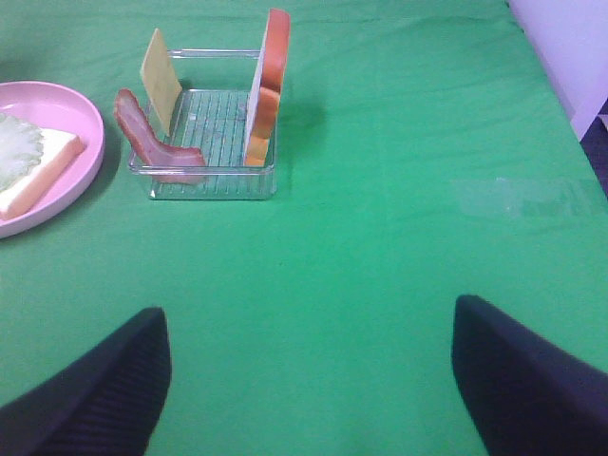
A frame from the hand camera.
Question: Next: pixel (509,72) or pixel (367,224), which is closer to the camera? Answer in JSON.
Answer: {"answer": "pixel (367,224)"}

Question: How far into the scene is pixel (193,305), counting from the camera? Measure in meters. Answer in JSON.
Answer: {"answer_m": 0.388}

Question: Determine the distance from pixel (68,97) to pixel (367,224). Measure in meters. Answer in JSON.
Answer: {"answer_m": 0.347}

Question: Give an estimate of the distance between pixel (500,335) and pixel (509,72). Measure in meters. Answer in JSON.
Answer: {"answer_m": 0.579}

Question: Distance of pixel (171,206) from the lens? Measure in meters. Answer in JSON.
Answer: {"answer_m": 0.455}

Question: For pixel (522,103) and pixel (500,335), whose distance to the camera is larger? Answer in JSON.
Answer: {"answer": "pixel (522,103)"}

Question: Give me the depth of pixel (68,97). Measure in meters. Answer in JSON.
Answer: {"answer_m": 0.515}

